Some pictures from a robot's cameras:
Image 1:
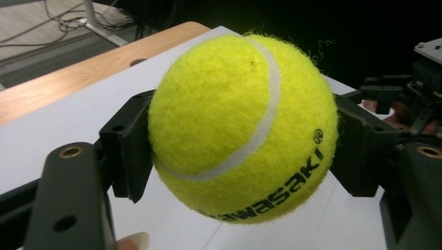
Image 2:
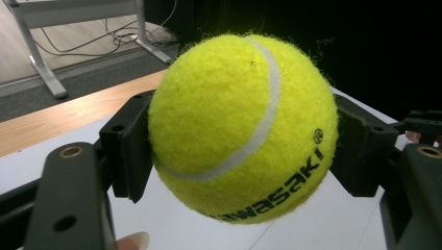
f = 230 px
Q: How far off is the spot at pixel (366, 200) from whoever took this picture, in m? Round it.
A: 0.3 m
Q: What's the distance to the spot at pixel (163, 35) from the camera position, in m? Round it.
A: 2.2 m
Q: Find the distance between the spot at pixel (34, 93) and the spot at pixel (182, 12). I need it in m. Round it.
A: 1.2 m
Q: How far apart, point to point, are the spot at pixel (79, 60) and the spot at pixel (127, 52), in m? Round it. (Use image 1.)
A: 1.3 m
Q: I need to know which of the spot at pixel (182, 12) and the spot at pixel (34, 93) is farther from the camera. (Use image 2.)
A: the spot at pixel (182, 12)
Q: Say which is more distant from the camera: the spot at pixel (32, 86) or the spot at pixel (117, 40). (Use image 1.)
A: the spot at pixel (117, 40)
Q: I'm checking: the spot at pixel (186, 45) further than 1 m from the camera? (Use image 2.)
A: yes
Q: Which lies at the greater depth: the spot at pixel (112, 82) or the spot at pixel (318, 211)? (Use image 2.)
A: the spot at pixel (112, 82)
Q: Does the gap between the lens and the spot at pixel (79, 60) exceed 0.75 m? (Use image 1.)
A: yes
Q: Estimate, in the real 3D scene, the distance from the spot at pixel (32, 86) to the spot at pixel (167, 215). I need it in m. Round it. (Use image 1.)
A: 0.3 m
